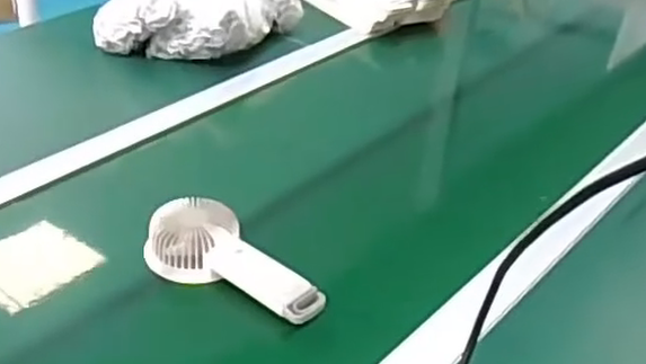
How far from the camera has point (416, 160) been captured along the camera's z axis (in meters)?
1.48

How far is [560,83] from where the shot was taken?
1.75 meters

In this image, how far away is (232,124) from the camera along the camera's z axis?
3.488 ft

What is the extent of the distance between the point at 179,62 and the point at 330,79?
0.724 feet

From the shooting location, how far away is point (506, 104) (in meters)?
1.74

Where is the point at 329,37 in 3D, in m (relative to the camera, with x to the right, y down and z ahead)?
(0.008, -0.214, 1.168)

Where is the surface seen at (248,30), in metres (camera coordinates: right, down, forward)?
(-0.101, -0.204, 1.053)

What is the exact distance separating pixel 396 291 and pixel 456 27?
0.50 meters

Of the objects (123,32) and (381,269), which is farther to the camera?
(381,269)

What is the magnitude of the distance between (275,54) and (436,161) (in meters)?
0.48

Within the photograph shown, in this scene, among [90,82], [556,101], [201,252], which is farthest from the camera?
[556,101]

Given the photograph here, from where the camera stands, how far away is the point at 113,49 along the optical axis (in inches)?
41.69

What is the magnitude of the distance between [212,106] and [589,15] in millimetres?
1130

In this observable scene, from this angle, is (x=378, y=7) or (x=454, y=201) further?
(x=454, y=201)

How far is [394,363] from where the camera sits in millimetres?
601

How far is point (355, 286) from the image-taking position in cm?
150.4

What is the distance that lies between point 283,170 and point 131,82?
26.0 centimetres

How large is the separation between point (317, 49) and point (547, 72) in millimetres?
810

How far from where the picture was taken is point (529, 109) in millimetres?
1718

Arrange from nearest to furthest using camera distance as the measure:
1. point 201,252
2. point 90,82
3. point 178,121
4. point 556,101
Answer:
point 201,252 < point 178,121 < point 90,82 < point 556,101

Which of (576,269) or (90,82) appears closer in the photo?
(576,269)

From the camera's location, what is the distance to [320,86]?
1.14 metres

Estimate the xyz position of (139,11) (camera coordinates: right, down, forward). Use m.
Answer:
(-0.242, -0.225, 1.010)
